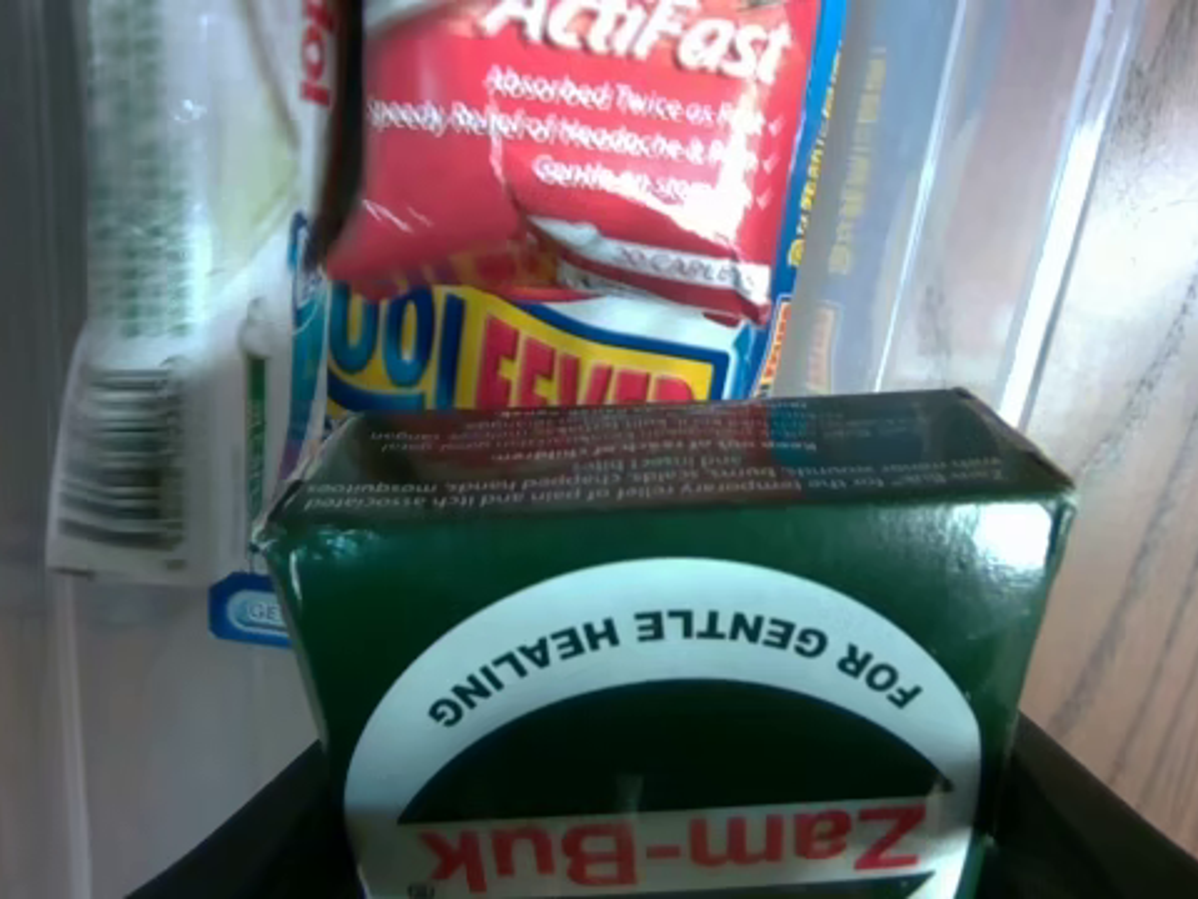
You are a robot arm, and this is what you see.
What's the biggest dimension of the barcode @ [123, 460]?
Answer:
2.4 centimetres
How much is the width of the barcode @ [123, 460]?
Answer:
1.4 centimetres
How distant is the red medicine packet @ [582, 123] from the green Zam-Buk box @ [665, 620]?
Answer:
7.3 centimetres
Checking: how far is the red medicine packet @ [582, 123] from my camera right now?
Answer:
10.7 centimetres
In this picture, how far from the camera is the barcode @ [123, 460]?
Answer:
10.5 centimetres
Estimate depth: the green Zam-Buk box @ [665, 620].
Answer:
6.3 centimetres
